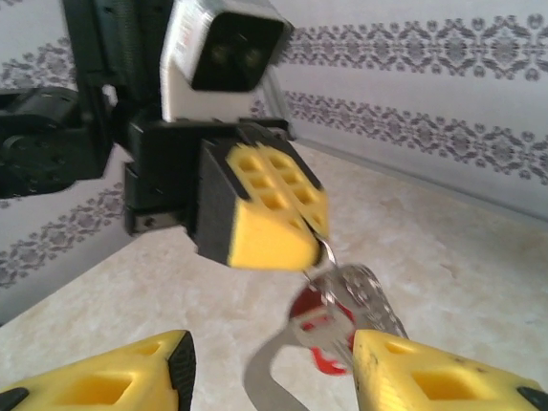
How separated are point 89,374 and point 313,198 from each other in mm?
127

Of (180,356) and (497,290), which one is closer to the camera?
(180,356)

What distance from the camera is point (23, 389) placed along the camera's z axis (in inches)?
2.51

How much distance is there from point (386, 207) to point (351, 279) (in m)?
0.45

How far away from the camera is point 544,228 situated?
1.505 ft

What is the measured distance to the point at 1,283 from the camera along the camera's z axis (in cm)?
69.6

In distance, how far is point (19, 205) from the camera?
2.200ft

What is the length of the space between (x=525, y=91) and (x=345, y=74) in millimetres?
296

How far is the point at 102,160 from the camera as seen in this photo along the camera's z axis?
254 mm

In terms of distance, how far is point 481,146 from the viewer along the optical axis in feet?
1.67

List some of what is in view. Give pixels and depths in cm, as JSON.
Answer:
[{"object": "red key", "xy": [307, 310], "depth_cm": 15.5}]

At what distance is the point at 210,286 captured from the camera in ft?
1.89

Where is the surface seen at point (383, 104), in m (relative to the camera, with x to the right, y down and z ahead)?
(0.179, -0.166, 0.619)

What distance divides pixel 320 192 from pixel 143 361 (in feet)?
0.41

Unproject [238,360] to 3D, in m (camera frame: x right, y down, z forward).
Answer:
(-0.043, 0.189, 0.455)

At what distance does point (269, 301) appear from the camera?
51.5 centimetres

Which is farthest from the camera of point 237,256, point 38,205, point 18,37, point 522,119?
point 38,205

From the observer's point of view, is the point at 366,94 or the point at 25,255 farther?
the point at 25,255
